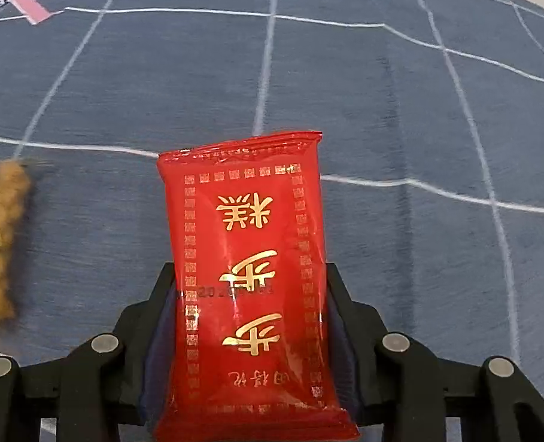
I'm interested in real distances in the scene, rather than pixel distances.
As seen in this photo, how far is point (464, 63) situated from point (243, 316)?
226 mm

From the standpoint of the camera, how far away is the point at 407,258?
14.7 centimetres

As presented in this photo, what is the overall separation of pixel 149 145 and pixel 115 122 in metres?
0.026

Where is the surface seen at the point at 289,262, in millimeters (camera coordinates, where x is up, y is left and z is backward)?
(-12, -5, -109)

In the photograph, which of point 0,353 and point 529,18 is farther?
point 529,18

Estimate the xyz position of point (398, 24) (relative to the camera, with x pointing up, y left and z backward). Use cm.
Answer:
(13.9, -9.4, -22.8)

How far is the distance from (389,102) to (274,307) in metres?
0.139

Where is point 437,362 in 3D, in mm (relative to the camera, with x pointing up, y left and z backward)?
(-32, -37, -72)

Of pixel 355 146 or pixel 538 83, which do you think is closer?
pixel 355 146

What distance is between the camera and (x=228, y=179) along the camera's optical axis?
0.396ft

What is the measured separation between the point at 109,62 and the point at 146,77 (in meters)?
0.032

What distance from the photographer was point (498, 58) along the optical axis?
224 mm

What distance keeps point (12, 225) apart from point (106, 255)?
0.154 feet

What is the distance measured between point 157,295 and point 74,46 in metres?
0.195

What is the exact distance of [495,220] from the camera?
0.159 meters

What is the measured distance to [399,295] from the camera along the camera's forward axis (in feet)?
0.459

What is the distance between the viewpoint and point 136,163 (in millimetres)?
160

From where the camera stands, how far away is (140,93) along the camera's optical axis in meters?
0.180

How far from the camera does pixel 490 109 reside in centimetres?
19.5

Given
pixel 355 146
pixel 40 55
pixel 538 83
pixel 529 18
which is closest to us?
pixel 355 146

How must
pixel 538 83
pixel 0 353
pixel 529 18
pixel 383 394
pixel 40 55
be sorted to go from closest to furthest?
pixel 383 394
pixel 0 353
pixel 40 55
pixel 538 83
pixel 529 18

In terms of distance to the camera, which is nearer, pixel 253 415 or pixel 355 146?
pixel 253 415

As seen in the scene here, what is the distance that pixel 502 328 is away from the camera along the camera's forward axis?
0.440ft
